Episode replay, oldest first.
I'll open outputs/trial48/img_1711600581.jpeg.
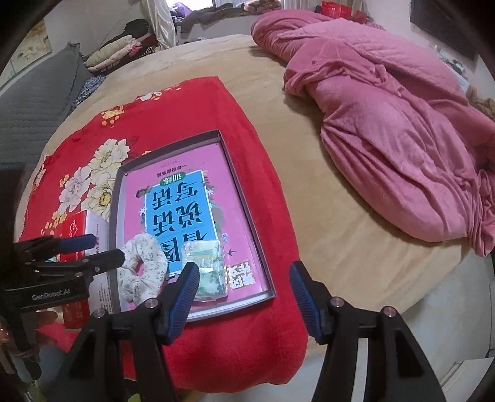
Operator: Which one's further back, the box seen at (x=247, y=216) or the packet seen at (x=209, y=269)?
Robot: The box
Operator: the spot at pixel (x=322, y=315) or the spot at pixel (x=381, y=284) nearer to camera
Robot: The spot at pixel (x=322, y=315)
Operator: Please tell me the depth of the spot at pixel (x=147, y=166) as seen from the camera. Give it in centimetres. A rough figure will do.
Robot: 34 cm
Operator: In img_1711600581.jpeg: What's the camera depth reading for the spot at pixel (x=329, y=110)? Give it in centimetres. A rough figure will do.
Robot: 29 cm
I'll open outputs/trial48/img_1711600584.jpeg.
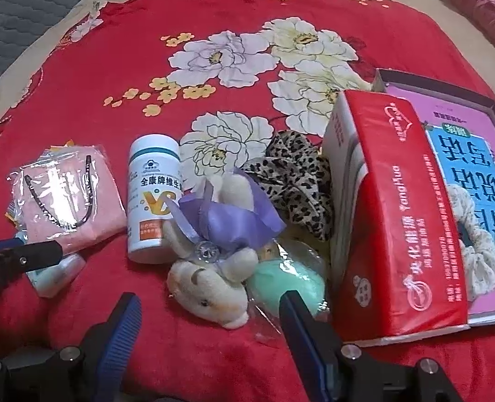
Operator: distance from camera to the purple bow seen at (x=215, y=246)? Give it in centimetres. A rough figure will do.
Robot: 17 cm
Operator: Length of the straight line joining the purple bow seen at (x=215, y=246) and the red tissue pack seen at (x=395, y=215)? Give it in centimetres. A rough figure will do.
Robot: 11 cm
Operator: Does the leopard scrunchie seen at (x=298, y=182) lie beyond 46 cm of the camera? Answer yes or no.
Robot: No
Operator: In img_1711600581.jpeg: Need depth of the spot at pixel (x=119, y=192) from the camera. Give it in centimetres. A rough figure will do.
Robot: 31 cm
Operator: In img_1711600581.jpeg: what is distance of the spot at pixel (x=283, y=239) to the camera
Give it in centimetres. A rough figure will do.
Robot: 25 cm
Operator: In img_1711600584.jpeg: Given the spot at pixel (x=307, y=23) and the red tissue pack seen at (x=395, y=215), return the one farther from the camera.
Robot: The spot at pixel (x=307, y=23)
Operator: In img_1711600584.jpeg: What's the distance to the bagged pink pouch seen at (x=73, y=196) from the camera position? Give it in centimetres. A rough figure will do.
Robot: 21 cm
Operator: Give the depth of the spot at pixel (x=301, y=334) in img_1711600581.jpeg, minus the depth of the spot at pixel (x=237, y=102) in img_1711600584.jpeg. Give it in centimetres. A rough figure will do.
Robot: -12 cm
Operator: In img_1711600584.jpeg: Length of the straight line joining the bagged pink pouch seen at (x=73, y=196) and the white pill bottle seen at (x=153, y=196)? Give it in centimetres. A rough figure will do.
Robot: 8 cm
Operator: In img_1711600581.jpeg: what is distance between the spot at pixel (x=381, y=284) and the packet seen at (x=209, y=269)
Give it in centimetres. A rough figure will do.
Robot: 25 cm
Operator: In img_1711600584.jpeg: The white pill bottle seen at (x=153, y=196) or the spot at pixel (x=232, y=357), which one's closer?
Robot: The spot at pixel (x=232, y=357)
